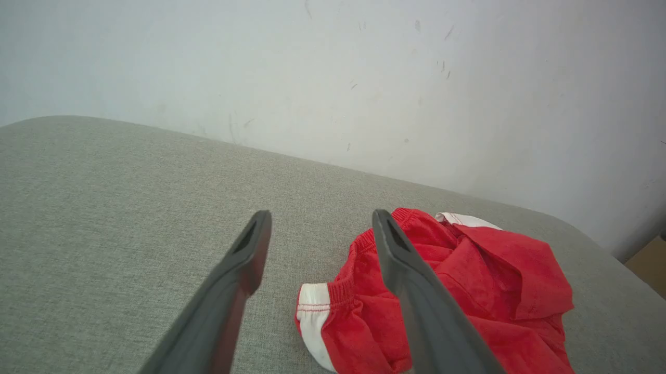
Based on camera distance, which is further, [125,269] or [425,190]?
[425,190]

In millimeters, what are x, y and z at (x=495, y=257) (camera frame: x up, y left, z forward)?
(-73, -157, 243)

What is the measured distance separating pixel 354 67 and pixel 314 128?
0.493 feet

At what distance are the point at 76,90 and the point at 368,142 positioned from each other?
24.46 inches

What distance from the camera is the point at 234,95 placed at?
0.529m

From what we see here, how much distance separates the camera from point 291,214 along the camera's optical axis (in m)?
0.286

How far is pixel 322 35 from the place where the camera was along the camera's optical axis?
47.8 centimetres

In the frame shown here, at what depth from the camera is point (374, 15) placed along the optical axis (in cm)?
46.4

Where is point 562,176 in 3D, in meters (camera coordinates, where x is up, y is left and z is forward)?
(0.012, -0.612, 0.663)

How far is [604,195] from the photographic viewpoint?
0.704 m

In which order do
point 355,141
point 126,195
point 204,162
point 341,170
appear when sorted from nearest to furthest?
point 126,195, point 204,162, point 341,170, point 355,141

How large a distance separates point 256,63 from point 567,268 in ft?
2.023

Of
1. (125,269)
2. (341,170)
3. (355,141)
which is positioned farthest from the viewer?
(355,141)

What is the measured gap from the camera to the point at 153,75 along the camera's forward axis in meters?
0.503

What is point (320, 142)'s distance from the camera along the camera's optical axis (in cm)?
59.1

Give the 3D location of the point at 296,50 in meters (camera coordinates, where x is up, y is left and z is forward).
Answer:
(0.250, 0.066, 0.490)

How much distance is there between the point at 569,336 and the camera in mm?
247

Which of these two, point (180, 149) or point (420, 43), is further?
point (420, 43)

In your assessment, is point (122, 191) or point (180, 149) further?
point (180, 149)

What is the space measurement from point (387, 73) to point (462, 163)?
0.971 ft

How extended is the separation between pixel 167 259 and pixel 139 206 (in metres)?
0.076

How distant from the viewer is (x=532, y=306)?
0.719ft

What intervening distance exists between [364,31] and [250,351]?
0.512m
